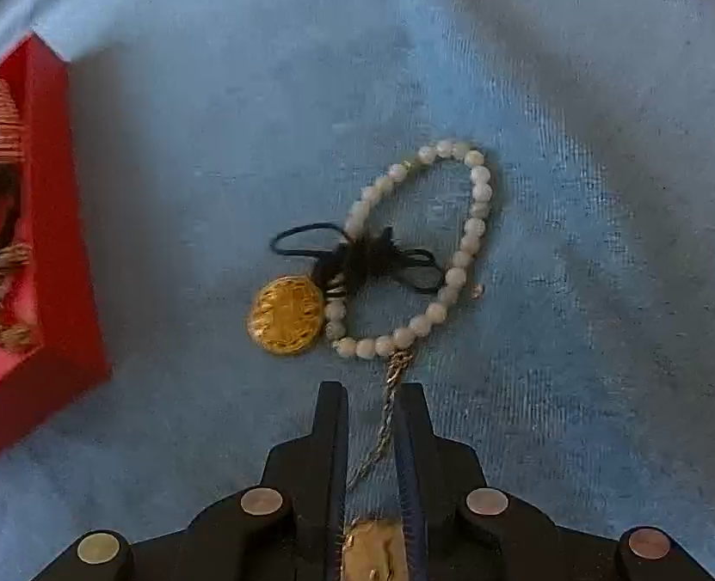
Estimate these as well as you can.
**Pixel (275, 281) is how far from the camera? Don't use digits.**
seven inches

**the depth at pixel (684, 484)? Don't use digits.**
four inches

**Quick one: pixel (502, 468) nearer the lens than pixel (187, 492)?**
yep

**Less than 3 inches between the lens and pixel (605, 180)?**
nope

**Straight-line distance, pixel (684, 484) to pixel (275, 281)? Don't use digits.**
five inches

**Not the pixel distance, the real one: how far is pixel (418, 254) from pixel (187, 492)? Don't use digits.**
four inches

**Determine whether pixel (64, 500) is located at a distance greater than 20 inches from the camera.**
nope

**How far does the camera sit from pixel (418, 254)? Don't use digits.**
six inches

